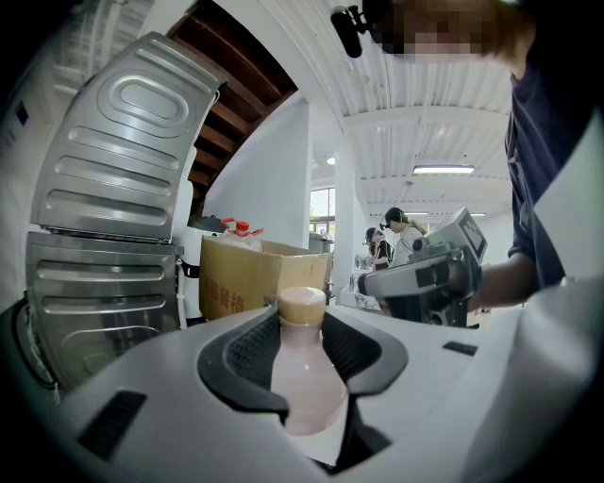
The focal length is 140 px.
is point (309, 129) closer than 1.7 feet to the camera
Reply YES or NO. Answer: NO.
Work out whether point (250, 243) or point (183, 204) is the more distant one. Tell me briefly. Answer: Point (250, 243) is the farther one.
What's farther from the viewpoint: point (232, 211) or point (370, 157)? Tell me briefly. Answer: Looks like point (370, 157).
